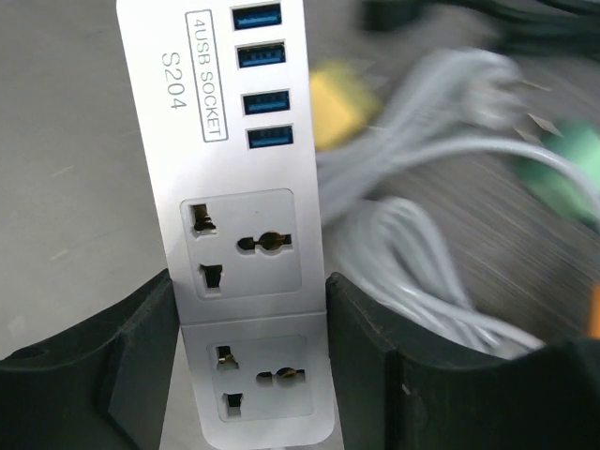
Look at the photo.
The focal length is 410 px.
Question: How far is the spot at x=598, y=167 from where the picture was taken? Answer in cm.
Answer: Around 24.6 cm.

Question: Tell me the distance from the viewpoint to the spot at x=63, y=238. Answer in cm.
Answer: That's 23.5 cm.

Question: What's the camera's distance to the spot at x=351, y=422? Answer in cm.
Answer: It's about 10.5 cm away.

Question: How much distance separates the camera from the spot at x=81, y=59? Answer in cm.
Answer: Depth: 24.0 cm.

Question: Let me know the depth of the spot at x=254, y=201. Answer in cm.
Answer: Approximately 11.9 cm.

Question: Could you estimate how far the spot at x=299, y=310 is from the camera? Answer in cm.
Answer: 13.0 cm or so.

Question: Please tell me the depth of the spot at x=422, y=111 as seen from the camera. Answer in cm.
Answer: Roughly 23.6 cm.

